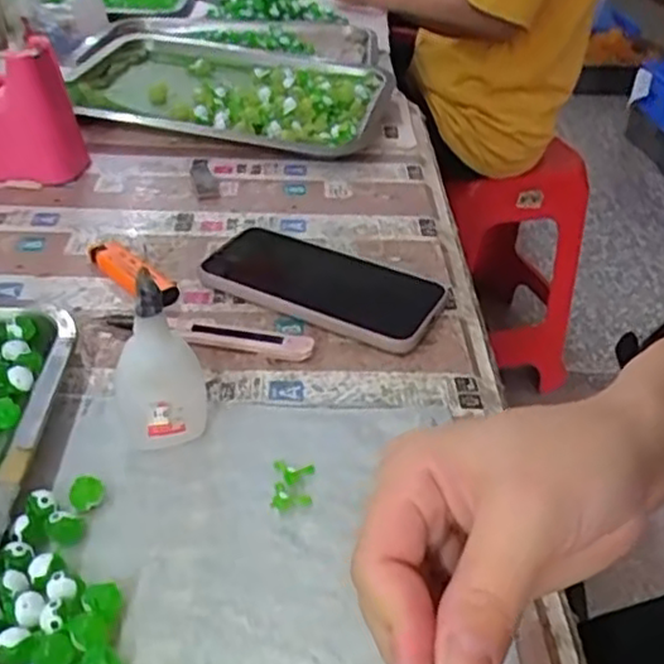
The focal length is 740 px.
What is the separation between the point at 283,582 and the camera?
0.327 m

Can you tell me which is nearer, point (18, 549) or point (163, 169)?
point (18, 549)

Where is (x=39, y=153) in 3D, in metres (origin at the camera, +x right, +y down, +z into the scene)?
(-0.281, -0.172, 0.710)

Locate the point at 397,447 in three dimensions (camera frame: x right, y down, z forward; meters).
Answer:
(0.019, 0.034, 0.220)

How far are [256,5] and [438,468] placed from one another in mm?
968

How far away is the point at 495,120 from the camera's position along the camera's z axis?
3.934 ft

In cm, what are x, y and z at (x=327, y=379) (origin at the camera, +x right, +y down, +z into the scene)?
(-0.3, 2.8, 44.0)

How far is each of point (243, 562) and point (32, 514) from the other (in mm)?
101

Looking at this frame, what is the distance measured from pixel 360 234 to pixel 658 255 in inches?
80.91

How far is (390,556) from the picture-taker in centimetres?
19.9

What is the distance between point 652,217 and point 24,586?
2.585 m

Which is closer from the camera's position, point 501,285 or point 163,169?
point 163,169

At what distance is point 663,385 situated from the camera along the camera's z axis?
0.245 m

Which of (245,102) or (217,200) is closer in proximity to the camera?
(217,200)

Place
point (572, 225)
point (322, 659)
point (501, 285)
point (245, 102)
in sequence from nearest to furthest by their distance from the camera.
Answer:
point (322, 659) < point (245, 102) < point (572, 225) < point (501, 285)

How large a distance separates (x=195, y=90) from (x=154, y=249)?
28.2 centimetres

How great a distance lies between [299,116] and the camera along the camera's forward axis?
69.8cm

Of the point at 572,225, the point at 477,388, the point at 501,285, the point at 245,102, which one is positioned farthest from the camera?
the point at 501,285

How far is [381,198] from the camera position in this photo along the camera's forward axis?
24.69 inches

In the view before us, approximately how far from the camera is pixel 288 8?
1049 mm

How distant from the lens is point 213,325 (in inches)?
18.54

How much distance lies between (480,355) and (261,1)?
763 millimetres

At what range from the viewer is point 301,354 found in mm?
447
